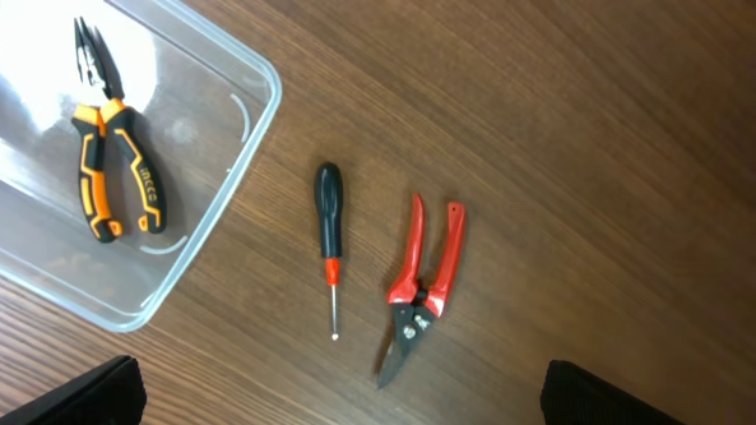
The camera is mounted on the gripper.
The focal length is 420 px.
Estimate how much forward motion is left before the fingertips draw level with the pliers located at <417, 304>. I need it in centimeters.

In the gripper's forward direction, the gap from the tips to the pliers located at <417, 304> measures 22.4 centimeters.

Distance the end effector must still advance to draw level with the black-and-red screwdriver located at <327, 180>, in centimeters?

For the fingertips to be even with the black-and-red screwdriver located at <327, 180>, the arm must advance 23.9 centimeters.

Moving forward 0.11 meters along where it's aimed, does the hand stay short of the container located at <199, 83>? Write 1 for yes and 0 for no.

1

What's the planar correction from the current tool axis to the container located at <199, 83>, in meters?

In the gripper's own frame, pointing the fingers straight at the container located at <199, 83> calls for a shift of 0.115 meters left and 0.040 meters up.

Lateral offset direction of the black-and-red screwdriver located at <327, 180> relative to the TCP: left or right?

To center on the black-and-red screwdriver located at <327, 180>, the arm must translate left.

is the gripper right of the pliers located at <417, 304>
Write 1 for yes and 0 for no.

0

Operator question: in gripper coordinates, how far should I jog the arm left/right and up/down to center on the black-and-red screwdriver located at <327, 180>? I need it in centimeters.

To center the black-and-red screwdriver located at <327, 180> on the tool axis, the gripper moves 1.5 centimeters left and 3.0 centimeters down.

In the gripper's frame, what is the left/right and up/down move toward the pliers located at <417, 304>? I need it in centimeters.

The in-plane displacement from the gripper axis to the pliers located at <417, 304> amounts to 6.1 centimeters right and 13.5 centimeters down.

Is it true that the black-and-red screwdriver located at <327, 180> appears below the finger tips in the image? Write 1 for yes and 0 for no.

0.

